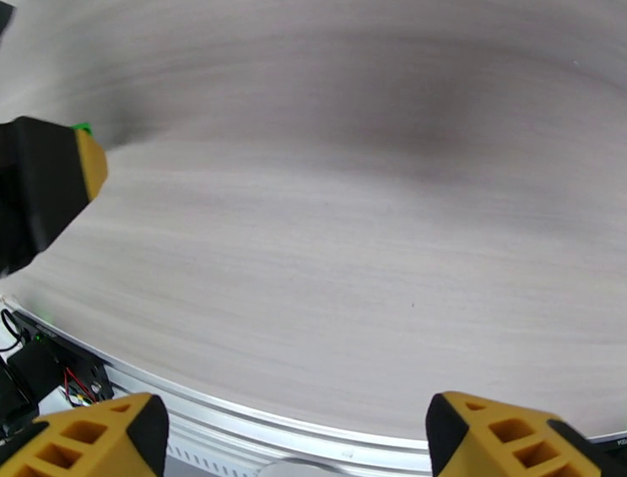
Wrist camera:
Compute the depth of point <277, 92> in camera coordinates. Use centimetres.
15.9 cm
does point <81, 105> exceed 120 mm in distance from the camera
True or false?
true
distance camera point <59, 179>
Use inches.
4.8 in
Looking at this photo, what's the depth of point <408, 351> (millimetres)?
185 mm
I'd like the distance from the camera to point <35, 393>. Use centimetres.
25.3 cm
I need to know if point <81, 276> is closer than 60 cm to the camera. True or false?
true
